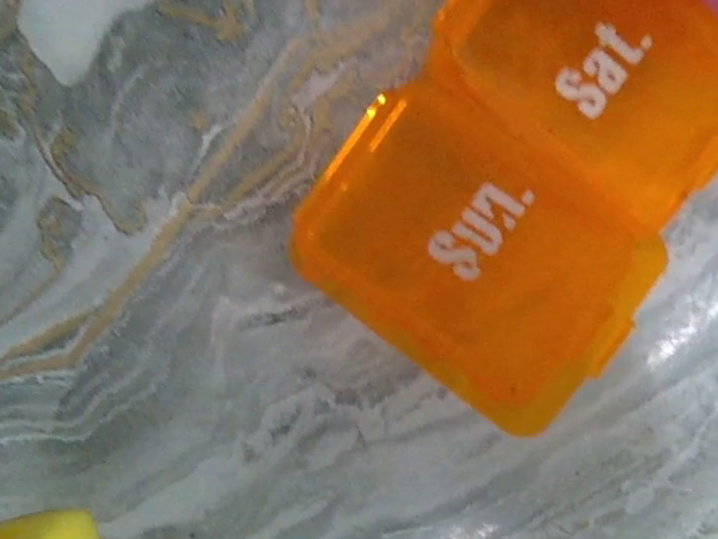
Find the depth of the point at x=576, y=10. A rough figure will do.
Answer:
0.08 meters
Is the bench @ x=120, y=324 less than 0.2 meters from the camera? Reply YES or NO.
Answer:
YES
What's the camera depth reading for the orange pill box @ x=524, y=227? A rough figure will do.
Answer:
0.09 meters
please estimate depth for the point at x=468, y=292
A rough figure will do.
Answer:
0.09 meters
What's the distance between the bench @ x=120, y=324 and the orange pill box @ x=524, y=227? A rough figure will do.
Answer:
0.07 meters
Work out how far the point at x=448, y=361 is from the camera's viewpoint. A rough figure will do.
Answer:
0.09 meters
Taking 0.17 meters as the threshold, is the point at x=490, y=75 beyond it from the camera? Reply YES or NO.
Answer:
NO
